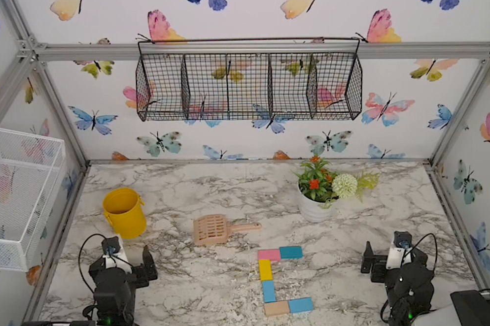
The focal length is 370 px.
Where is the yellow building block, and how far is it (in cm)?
(265, 271), 97.2 cm
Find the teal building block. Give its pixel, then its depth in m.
(286, 252), 1.010 m
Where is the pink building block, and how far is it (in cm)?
(272, 255), 100.6 cm
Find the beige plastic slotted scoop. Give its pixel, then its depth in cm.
(209, 230), 105.0 cm
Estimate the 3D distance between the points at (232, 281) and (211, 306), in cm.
8.5
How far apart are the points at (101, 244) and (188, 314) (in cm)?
28.5
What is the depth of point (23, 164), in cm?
82.5
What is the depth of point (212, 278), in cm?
96.7
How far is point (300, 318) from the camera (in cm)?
90.3
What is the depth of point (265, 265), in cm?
98.5
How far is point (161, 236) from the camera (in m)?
1.048
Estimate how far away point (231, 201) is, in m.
1.134
